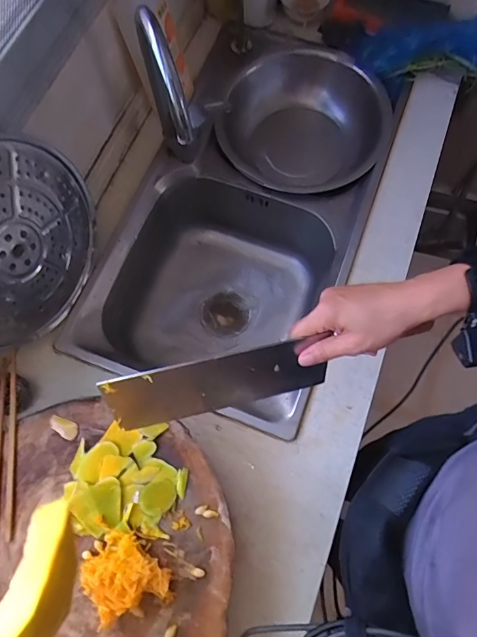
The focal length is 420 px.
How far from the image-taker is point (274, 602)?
1.856 feet

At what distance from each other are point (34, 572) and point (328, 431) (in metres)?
0.424

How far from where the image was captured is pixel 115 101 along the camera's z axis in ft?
2.406

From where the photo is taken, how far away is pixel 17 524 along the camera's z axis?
1.652 ft

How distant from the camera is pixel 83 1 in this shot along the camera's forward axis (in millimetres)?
564

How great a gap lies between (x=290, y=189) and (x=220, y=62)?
1.296 feet

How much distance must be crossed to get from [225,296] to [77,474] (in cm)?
51.2

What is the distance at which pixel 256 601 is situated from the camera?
0.566 m

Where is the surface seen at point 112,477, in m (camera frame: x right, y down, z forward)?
(-0.151, 0.192, 0.505)

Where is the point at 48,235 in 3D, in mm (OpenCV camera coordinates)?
(-274, -119, 603)

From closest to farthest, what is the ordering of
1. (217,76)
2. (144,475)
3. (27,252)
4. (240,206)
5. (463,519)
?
1. (463,519)
2. (144,475)
3. (27,252)
4. (240,206)
5. (217,76)

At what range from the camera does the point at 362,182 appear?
0.762m

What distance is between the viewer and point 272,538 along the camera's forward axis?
1.931ft

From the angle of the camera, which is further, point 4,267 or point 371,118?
point 371,118

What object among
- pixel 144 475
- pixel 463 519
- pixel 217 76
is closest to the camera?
pixel 463 519

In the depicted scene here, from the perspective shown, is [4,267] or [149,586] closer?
[149,586]

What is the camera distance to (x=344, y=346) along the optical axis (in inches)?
15.31

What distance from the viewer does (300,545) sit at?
0.584m

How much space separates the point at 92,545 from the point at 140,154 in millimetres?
645

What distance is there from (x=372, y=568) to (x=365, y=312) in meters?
0.275

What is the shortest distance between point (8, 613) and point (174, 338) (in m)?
0.573

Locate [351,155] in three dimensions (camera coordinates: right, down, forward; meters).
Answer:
(0.282, -0.408, 1.048)

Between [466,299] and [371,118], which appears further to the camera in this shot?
[371,118]
